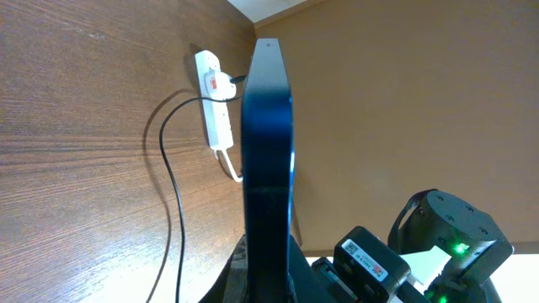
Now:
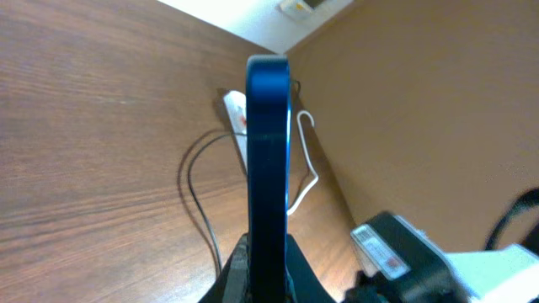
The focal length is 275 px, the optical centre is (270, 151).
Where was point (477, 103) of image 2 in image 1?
[416, 112]
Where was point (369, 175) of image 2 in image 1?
[314, 157]
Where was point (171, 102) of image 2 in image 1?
[142, 47]
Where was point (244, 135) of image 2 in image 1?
[211, 97]
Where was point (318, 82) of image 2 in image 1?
[285, 59]
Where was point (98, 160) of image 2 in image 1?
[60, 95]
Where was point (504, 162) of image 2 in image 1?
[423, 166]
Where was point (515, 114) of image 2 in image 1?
[440, 128]
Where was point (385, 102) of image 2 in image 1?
[342, 94]
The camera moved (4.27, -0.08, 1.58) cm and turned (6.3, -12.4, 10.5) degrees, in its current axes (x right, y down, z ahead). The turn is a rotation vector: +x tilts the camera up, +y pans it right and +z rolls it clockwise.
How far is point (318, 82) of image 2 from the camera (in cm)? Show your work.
Match in image 1: (285, 59)
Lens distortion: small
Without the rotation = (285, 59) rotated by (-6.3, 12.4, -10.5) degrees = (330, 83)
Disparity in x = 330 - 318 = 12 px
Pixels from centre = 330 - 270 = 60 px
Depth = (focal length * move right - pixels from centre * move ahead) / disparity = (275 * 4.27 - 60 * 1.58) / 12 = (1174.25 - 94.8) / 12 = 1079.45 / 12 = 90.0 cm
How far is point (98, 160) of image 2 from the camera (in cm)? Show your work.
Match in image 1: (60, 95)
Lens distortion: small
Without the rotation = (60, 95) rotated by (-6.3, 12.4, -10.5) degrees = (140, 160)
Disparity in x = 140 - 98 = 42 px
Pixels from centre = 140 - 270 = -130 px
Depth = (focal length * move right - pixels from centre * move ahead) / disparity = (275 * 4.27 - (-130) * 1.58) / 42 = (1174.25 - (-205.4)) / 42 = 1379.65 / 42 = 32.8 cm
